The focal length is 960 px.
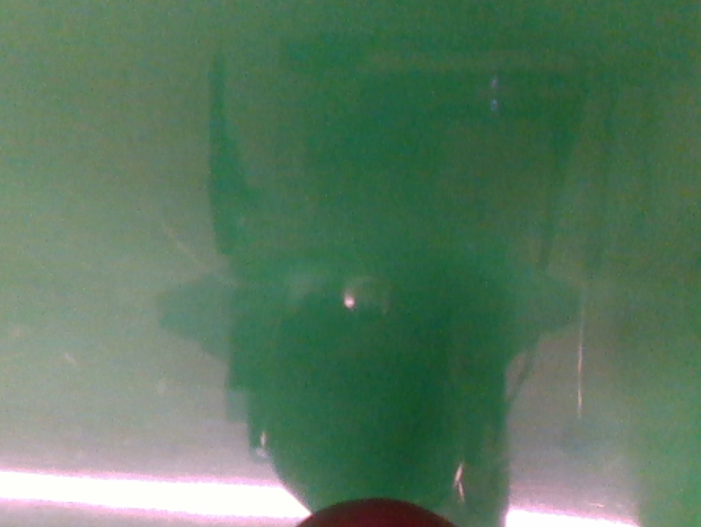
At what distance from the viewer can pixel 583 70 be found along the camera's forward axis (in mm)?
178

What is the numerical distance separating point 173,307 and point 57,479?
44mm

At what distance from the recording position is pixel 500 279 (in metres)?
0.186

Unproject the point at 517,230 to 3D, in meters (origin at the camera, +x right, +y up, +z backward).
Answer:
(0.032, 0.006, -0.184)

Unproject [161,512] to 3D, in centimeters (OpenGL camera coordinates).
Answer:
(-3.9, -5.2, -19.8)

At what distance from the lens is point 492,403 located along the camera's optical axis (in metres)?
0.191

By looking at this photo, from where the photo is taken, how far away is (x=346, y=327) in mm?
189

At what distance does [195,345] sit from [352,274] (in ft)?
0.113

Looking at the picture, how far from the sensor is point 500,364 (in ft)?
0.623

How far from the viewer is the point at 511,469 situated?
0.194m

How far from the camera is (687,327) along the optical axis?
187 millimetres

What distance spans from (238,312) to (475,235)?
0.160 feet

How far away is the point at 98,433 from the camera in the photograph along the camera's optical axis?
0.195 meters

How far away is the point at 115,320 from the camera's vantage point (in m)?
0.190

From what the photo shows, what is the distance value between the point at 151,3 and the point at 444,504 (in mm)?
113

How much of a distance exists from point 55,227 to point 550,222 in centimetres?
9.5

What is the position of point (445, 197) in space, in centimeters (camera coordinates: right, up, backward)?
(1.8, 1.3, -18.4)

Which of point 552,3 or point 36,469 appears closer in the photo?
point 552,3

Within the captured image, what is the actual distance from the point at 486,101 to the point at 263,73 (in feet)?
0.137
